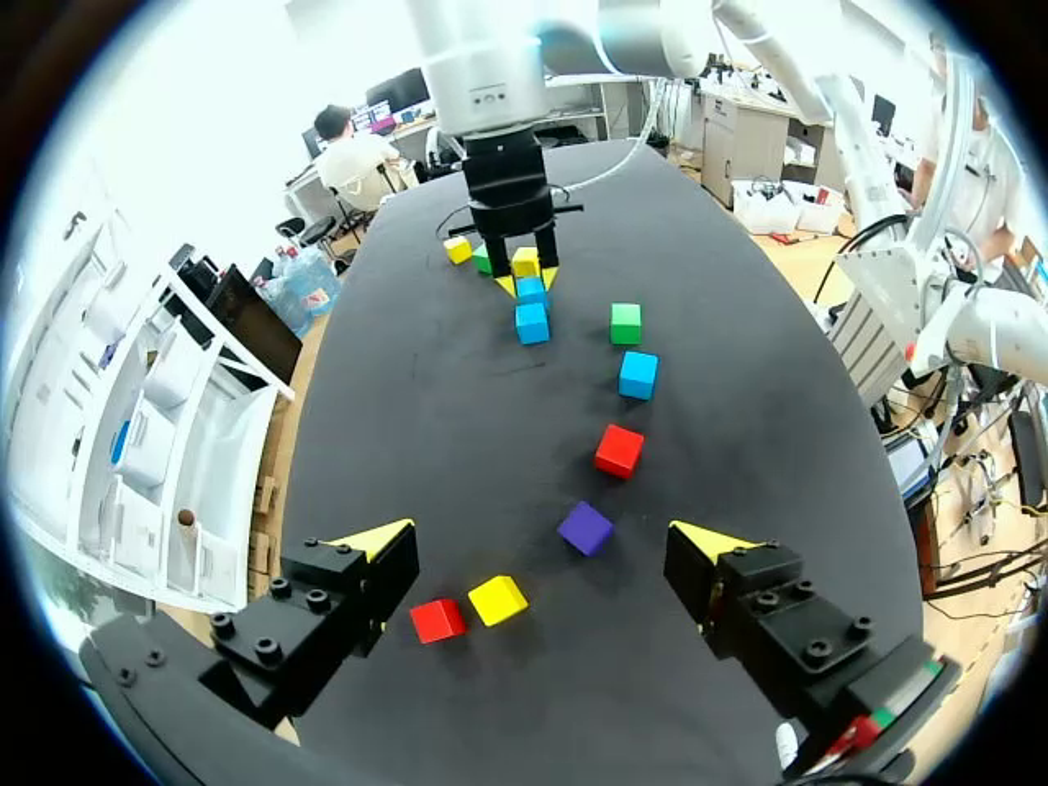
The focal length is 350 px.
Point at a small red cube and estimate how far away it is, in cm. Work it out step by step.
Pixel: (619, 446)
Edge pixels: (610, 472), (627, 429)
Apparent size = √((627 - 610)² + (472 - 429)²) = 46 px
Real size ≈ 3.6 cm
Distance from the camera = focal length · real size / apparent size = 350 · 3.6 / 46 = 27.4 cm
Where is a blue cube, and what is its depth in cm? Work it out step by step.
Pixel: (639, 369)
Edge pixels: (633, 397), (642, 352)
Apparent size = √((642 - 633)² + (397 - 352)²) = 46 px
Real size ≈ 4.2 cm
Distance from the camera = focal length · real size / apparent size = 350 · 4.2 / 46 = 32.0 cm
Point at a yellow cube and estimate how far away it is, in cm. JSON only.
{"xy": [496, 598], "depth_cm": 21.9}
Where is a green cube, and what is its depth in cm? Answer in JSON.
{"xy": [624, 311], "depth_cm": 33.3}
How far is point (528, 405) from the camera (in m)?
0.33
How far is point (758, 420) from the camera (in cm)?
27.8
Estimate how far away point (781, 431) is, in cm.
26.7
